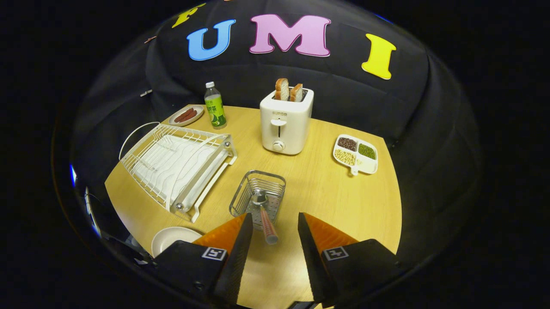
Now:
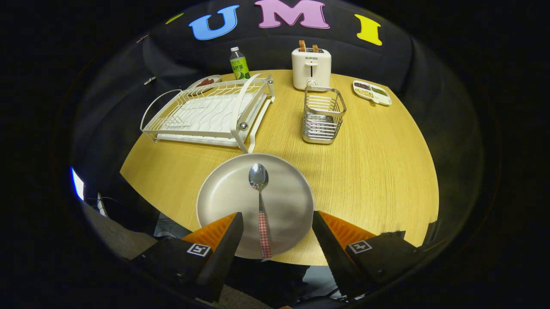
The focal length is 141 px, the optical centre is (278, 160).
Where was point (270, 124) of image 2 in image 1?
[217, 195]
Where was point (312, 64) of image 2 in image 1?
[278, 123]
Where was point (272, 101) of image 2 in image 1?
[231, 163]
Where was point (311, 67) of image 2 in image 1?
[278, 126]
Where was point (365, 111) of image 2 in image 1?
[334, 186]
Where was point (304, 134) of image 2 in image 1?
hidden
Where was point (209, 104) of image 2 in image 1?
[178, 147]
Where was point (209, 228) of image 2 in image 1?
on the gripper
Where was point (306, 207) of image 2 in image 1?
hidden
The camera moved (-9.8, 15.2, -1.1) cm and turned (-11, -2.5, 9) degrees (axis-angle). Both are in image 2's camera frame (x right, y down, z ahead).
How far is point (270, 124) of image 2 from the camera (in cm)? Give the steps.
Match in image 1: (217, 195)
Lens distortion: too large to triangulate
Estimated depth ~ 32.5 cm
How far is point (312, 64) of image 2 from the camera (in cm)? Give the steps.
Match in image 1: (278, 123)
Lens distortion: too large to triangulate
Estimated depth ~ 29.3 cm
